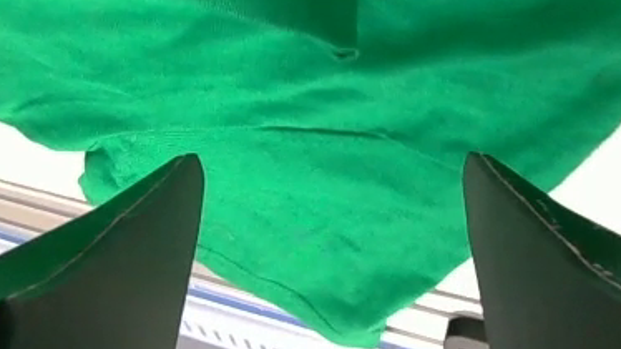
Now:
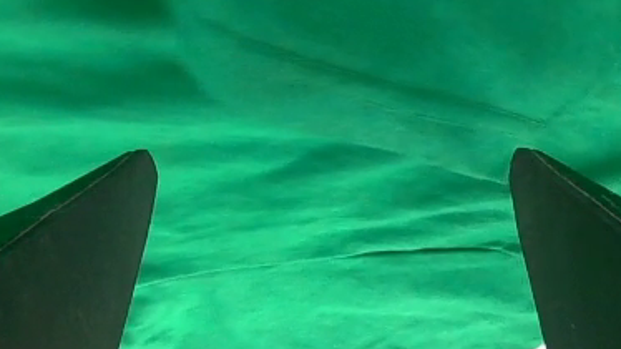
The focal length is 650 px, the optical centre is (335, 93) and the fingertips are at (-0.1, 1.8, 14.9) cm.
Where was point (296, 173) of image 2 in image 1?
[189, 41]
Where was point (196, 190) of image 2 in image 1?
[130, 54]
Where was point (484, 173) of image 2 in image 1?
[325, 47]
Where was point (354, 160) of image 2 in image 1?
[224, 29]
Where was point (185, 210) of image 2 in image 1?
[127, 71]
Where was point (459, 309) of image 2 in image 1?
[379, 202]
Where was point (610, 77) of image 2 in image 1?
out of view
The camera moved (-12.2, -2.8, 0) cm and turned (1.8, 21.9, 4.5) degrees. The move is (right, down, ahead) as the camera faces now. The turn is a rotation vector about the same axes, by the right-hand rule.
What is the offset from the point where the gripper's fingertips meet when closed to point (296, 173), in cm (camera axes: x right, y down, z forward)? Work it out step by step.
In image 1: (189, 41)
Lens distortion: small
With the camera's turn undone = (189, 41) rotated by (-1.8, -21.9, -4.5) degrees = (-116, 79)
Disparity in x = -116 - 296 = -412 px
Pixels from centre = -116 - 335 = -451 px
Depth = (focal length * move right - pixels from centre * move ahead) / disparity = (650 * (-12.2) - (-451) * 0) / (-412) = (-7930 - 0) / (-412) = -7930 / (-412) = 19.2 cm
Right of the camera = (x - centre x) * depth / focal length = (296 - 335) * 19.2 / 650 = -1.2 cm
Down from the camera = (y - centre y) * depth / focal length = (173 - 93) * 19.2 / 650 = 2.4 cm
Offset = (right, down, depth) - fingertips = (-1.2, 2.4, 19.2) - (-0.1, 1.8, 14.9) = (-1.1, 0.6, 4.3) cm
Is that point where the fingertips would close? no
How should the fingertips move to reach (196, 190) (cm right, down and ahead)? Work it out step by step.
In image 1: (130, 54)
Lens distortion: small
With the camera's turn undone = (130, 54) rotated by (-1.8, -21.9, -4.5) degrees = (-201, 99)
Disparity in x = -201 - 196 = -397 px
Pixels from centre = -201 - 335 = -536 px
Depth = (focal length * move right - pixels from centre * move ahead) / disparity = (650 * (-12.2) - (-536) * 0) / (-397) = (-7930 - 0) / (-397) = -7930 / (-397) = 20.0 cm
Right of the camera = (x - centre x) * depth / focal length = (196 - 335) * 20.0 / 650 = -4.3 cm
Down from the camera = (y - centre y) * depth / focal length = (190 - 93) * 20.0 / 650 = 3.0 cm
Offset = (right, down, depth) - fingertips = (-4.3, 3.0, 20.0) - (-0.1, 1.8, 14.9) = (-4.2, 1.2, 5.1) cm
Is that point where the fingertips would close? no
